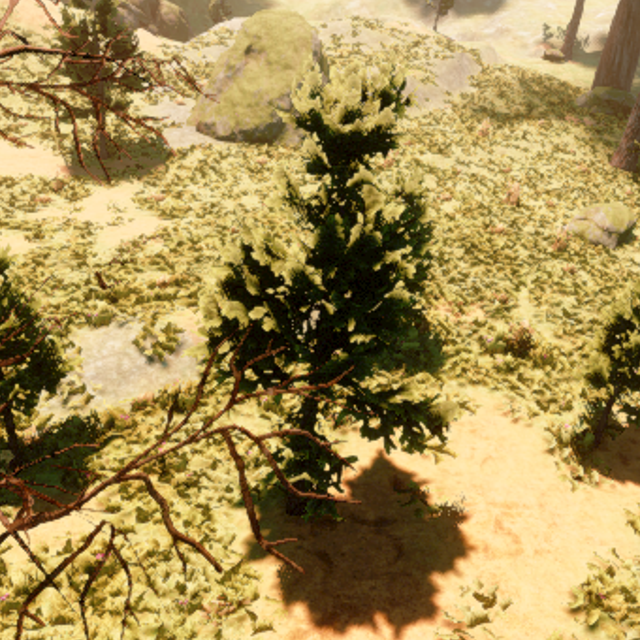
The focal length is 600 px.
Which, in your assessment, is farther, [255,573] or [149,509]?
[149,509]

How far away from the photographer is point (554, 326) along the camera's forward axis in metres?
13.7

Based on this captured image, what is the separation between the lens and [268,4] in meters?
52.0

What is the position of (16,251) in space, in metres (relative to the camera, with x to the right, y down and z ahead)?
(-7.15, -1.59, 16.09)

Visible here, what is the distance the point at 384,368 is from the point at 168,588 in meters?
5.97

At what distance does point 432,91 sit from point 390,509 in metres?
24.5

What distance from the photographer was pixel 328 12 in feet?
167

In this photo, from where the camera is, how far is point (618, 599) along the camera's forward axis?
7.33 meters

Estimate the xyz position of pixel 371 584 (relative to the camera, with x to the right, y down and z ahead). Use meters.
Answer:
(0.73, 3.56, 7.84)

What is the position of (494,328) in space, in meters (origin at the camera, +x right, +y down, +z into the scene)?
(4.04, 0.20, 13.33)

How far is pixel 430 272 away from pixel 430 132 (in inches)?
474

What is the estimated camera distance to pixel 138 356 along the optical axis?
1222 cm

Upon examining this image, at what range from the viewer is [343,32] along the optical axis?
32.2 metres

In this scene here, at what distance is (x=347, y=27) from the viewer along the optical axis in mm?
32427

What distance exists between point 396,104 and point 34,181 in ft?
57.5

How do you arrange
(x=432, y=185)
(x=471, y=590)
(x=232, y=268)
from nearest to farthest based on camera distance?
(x=232, y=268), (x=471, y=590), (x=432, y=185)

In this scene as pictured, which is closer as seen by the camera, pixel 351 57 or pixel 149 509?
pixel 149 509

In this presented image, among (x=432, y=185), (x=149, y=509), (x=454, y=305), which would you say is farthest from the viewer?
(x=432, y=185)

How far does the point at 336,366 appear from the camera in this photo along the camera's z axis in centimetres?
656

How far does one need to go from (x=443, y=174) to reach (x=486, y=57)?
1705 centimetres

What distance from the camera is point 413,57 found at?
103 feet

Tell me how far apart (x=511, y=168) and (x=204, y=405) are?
1697 cm

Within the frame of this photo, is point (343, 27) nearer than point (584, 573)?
No
